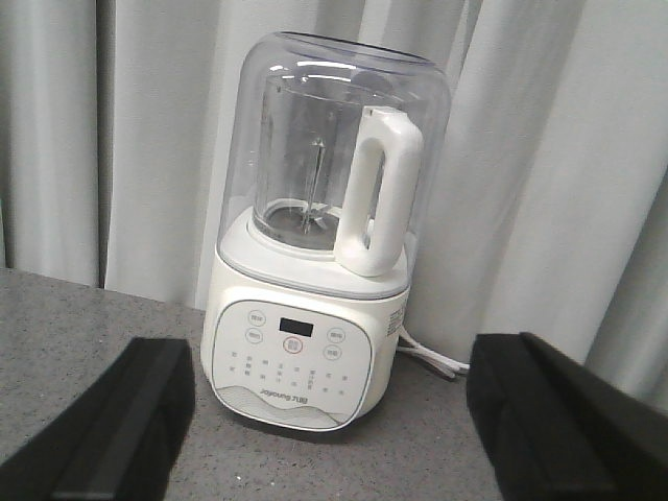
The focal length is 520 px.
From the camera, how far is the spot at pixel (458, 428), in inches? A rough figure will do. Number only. 22
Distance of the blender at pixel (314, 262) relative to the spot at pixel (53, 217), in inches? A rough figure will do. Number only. 16
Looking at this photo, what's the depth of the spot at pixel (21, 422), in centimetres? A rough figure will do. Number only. 48
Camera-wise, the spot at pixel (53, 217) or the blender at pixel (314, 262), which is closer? blender at pixel (314, 262)
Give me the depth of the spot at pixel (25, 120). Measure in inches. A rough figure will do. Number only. 26
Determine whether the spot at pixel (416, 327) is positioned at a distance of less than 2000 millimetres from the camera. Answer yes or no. yes
